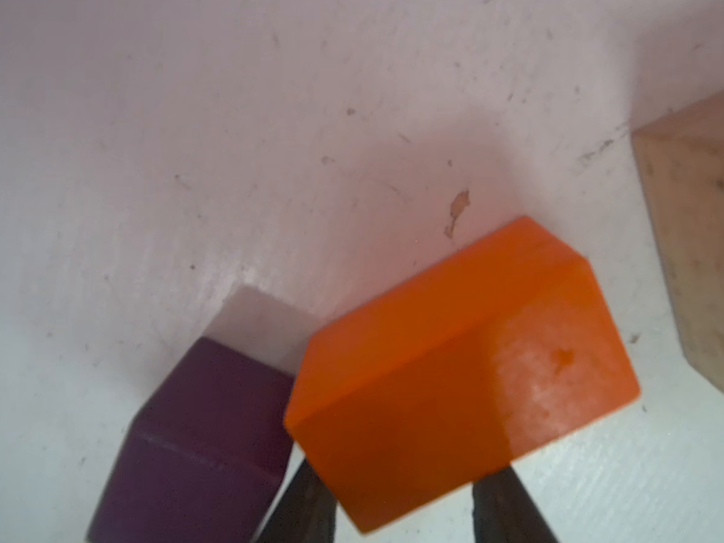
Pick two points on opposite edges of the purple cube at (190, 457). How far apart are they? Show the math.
Actual size ≈ 2.8 cm
Edge pixels: (128, 432), (276, 493)
Apparent size = √((276 - 128)² + (493 - 432)²) = 160 px
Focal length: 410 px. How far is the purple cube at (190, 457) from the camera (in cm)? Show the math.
Depth = focal length · actual size / apparent size = 410 · 2.8 / 160 = 7.2 cm
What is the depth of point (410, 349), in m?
0.072
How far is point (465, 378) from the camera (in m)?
0.071
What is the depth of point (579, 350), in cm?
7.0
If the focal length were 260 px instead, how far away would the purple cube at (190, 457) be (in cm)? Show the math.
Depth = focal length · actual size / apparent size = 260 · 2.8 / 160 = 4.5 cm
